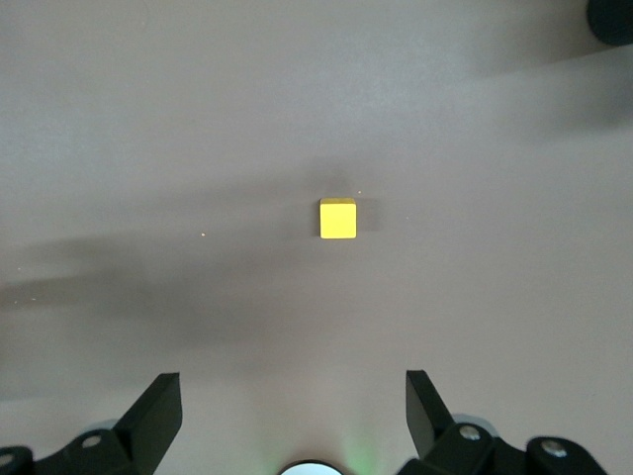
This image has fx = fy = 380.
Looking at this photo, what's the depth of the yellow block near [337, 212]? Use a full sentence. The yellow block near [337, 212] is at a depth of 0.532 m.
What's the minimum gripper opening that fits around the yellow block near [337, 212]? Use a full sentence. The yellow block near [337, 212] has a width of 0.048 m.
